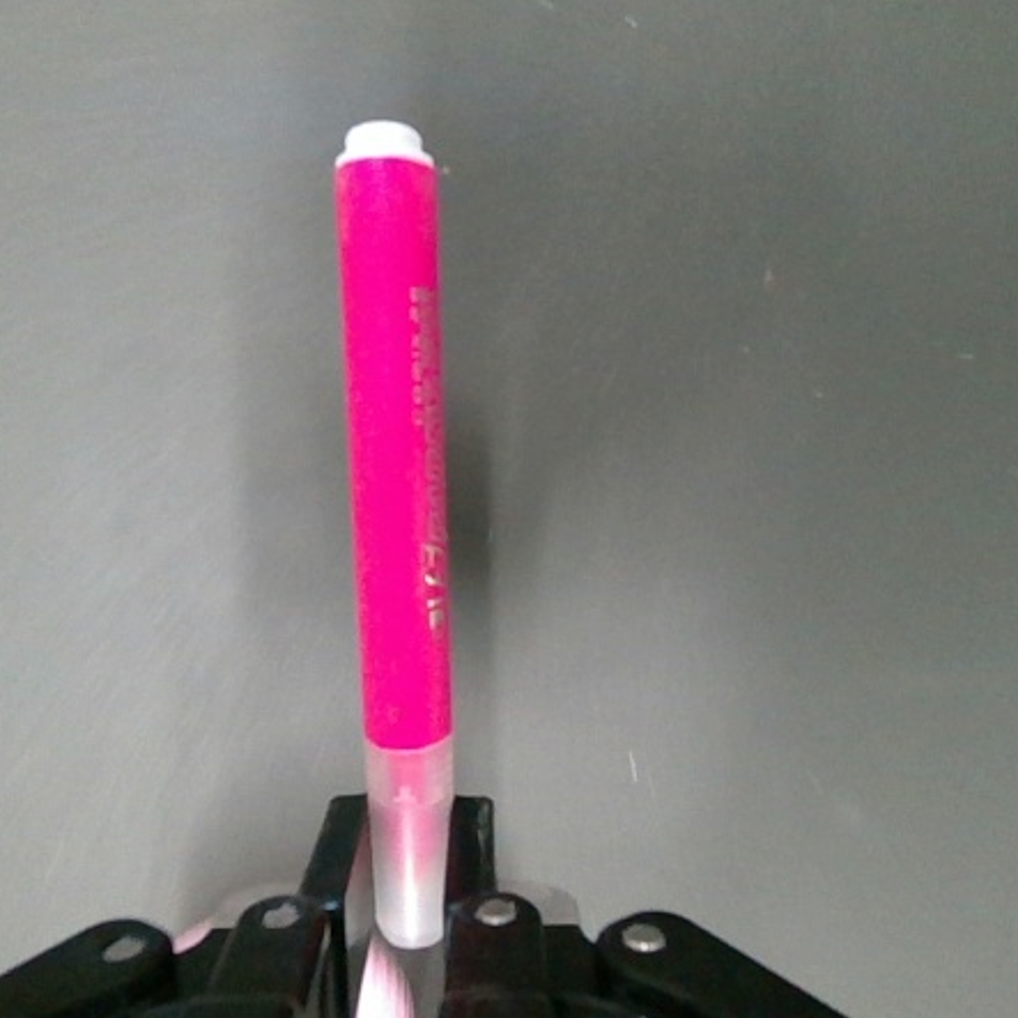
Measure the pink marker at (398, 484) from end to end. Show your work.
True size ≈ 13.2 cm
Opposite edges: (382, 122), (420, 946)
Size in the image = √((420 - 382)² + (946 - 122)²) = 825 px
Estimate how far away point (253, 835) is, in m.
0.25
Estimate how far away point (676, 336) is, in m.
0.24
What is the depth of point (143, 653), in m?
0.23
